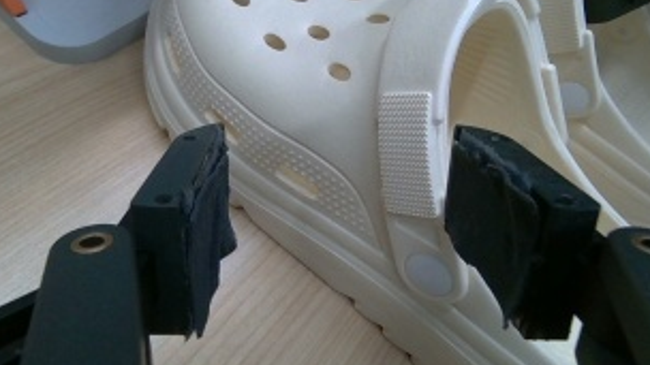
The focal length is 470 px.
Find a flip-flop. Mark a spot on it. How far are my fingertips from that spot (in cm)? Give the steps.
Where the fingertips would meet: at (334, 162), depth ≈ 11.2 cm
Flip-flop: at (338, 62), depth ≈ 15.5 cm
Forward = object depth − fingertip depth = 15.5 − 11.2 = 4.3 cm
Right of the fingertips ≈ 0.5 cm
Down from the fingertips ≈ -3.2 cm
Total distance = √(forward² + right² + down²) = √(4.3² + 0.5² + (-3.2)²) = 5.4 cm
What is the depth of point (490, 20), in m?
0.160
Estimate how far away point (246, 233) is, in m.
0.196
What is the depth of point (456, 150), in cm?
9.7
